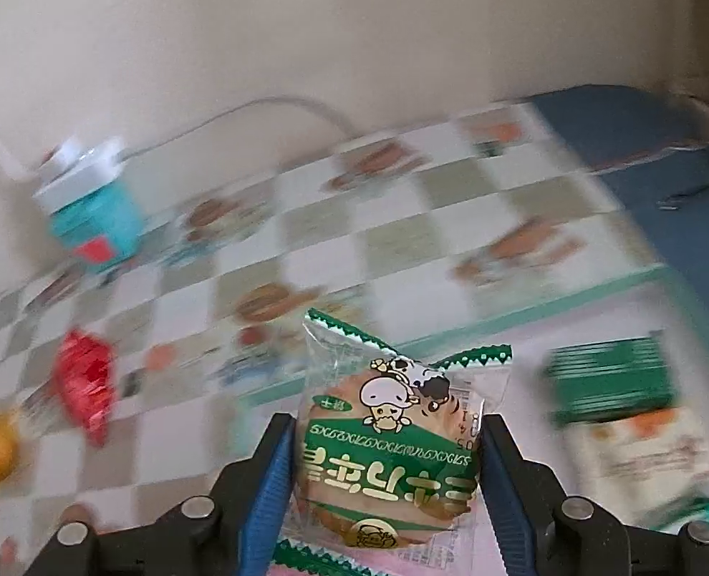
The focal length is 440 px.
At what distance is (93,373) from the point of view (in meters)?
0.299

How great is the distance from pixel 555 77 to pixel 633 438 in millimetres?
443

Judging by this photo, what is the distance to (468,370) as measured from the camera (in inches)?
4.60

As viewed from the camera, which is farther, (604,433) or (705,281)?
(705,281)

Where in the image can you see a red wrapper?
[88,376]

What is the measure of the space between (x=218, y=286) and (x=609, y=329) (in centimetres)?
31.1

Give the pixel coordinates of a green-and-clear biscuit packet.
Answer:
(392, 448)

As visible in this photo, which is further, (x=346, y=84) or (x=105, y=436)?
(x=346, y=84)

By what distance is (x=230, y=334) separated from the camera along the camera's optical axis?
0.334 m

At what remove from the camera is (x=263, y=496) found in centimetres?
8.4

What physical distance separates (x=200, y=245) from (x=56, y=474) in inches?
10.28

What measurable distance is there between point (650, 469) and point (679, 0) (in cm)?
56.6

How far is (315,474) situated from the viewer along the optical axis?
0.337 feet

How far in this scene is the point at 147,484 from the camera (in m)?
0.264

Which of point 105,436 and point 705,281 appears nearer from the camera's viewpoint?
point 705,281

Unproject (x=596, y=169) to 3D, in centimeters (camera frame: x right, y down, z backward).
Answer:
(22.2, -11.3, -35.4)

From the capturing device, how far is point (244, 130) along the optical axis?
1.479 ft

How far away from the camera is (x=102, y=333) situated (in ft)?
1.257

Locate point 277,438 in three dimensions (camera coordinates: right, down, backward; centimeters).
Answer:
(-1.9, 3.7, -10.4)

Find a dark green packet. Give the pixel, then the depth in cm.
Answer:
[614,380], 20.3 cm
